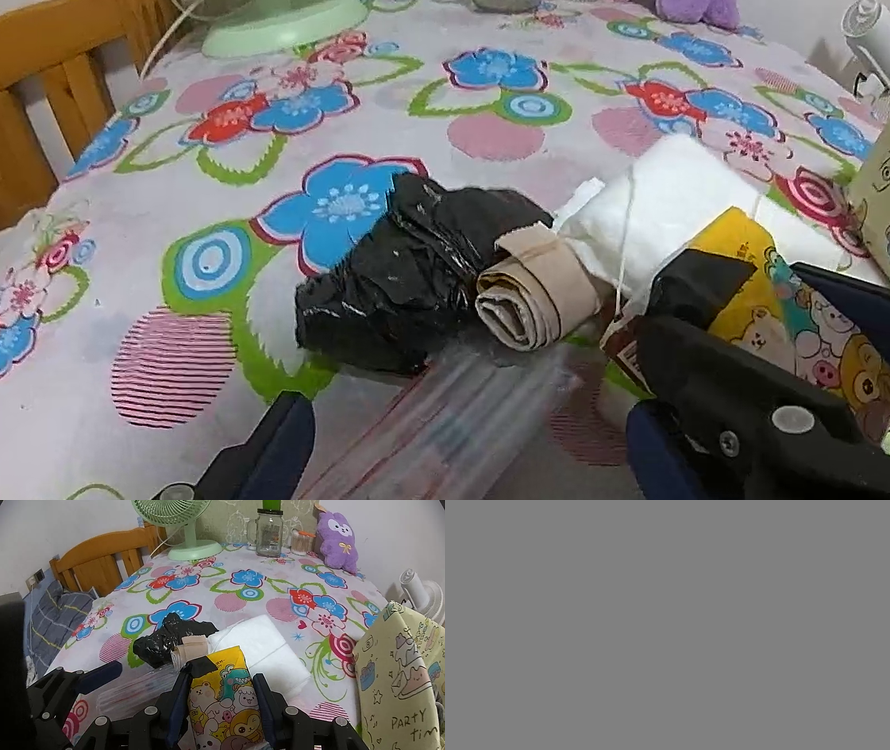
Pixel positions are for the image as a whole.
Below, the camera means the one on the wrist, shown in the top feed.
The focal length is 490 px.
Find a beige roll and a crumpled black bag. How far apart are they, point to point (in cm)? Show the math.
Beige roll: at (533, 295), depth ≈ 13.2 cm
Crumpled black bag: at (407, 286), depth ≈ 13.9 cm
Gap in the image plane ≈ 3.5 cm
Depth gap = 13.9 − 13.2 = 0.7 cm
Straight-line distance = √(gap in the image plane² + depth gap²) = √(3.5² + 0.7²) = 3.6 cm
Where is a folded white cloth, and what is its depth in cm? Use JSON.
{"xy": [676, 207], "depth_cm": 14.7}
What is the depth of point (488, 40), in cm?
38.1
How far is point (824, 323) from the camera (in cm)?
9.2
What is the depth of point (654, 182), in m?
0.153
